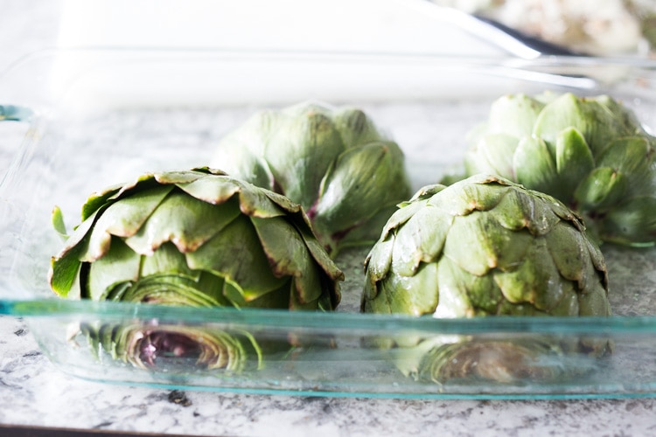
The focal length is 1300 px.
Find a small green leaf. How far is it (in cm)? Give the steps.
Pixel: (571, 162)
Edge pixels: (567, 202), (575, 128)
Size in pixels = √((575 - 567)² + (202 - 128)²) = 74 px
True size ≈ 3.1 cm
Distance from the camera = focal length × true size / size in pixels = 1300 × 3.1 / 74 = 54.5 cm
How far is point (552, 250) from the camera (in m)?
0.46
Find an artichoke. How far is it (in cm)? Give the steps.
Pixel: (191, 262)
Edge pixels: (52, 260), (332, 262)
Size in pixels = √((332 - 52)² + (262 - 260)²) = 280 px
True size ≈ 9.8 cm
Distance from the camera = focal length × true size / size in pixels = 1300 × 9.8 / 280 = 45.5 cm
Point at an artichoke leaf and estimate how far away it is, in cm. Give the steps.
Pixel: (182, 224)
Edge pixels: (125, 240), (237, 208)
Size in pixels = √((237 - 125)² + (240 - 208)²) = 116 px
True size ≈ 4.0 cm
Distance from the camera = focal length × true size / size in pixels = 1300 × 4.0 / 116 = 44.8 cm
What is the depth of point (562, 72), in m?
0.64
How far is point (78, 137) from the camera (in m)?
0.62
